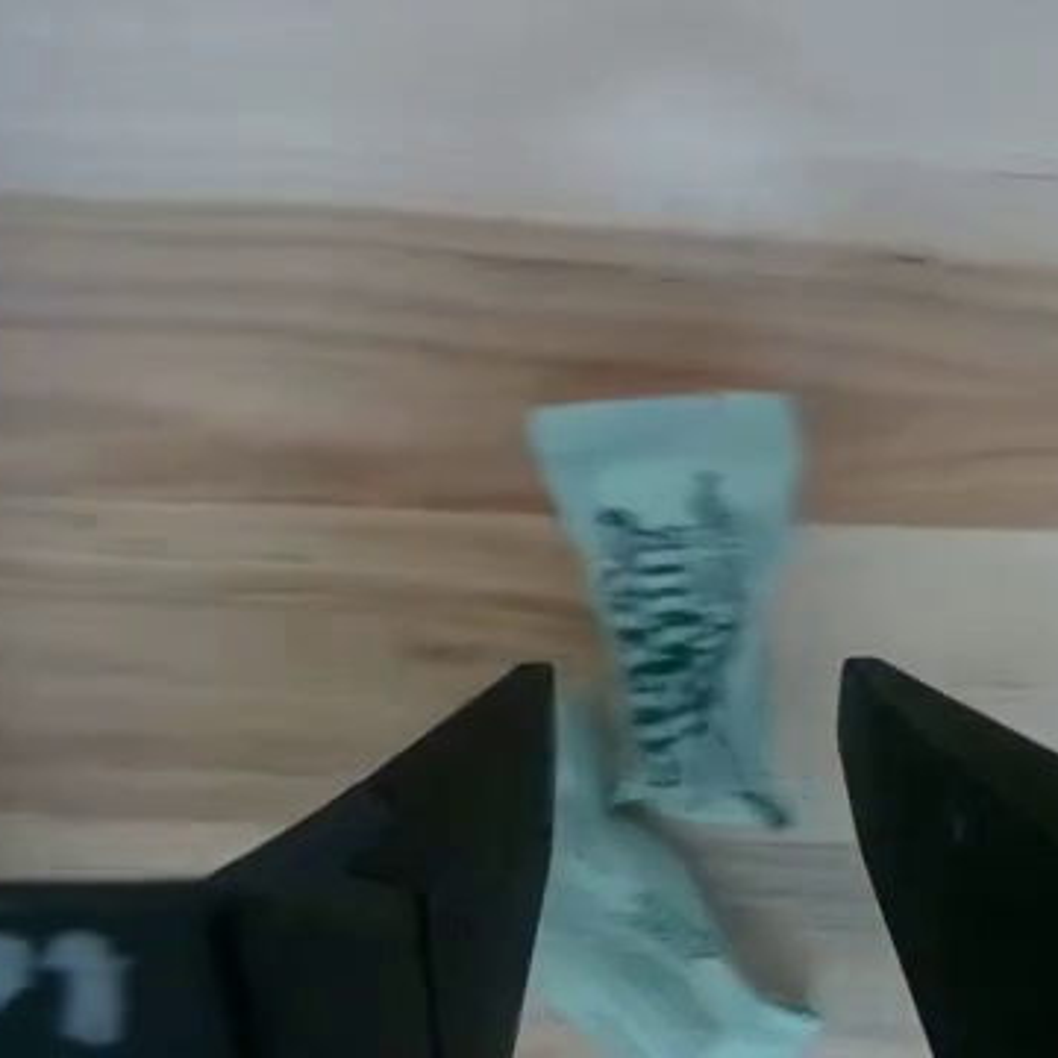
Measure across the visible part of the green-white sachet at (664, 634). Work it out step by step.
Real size ~ 5.0 cm
Opposite edges: (664, 398), (664, 809)
Apparent size = 809 - 398 = 411 px
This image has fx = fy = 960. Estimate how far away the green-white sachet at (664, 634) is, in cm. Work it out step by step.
Depth = focal length * real size / apparent size = 960 * 5.0 / 411 = 11.7 cm
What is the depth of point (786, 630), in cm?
12.2
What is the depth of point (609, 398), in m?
0.115
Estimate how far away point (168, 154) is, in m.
0.109
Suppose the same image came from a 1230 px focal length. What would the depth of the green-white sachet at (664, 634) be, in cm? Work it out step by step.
Depth = focal length * real size / apparent size = 1230 * 5.0 / 411 = 15.0 cm
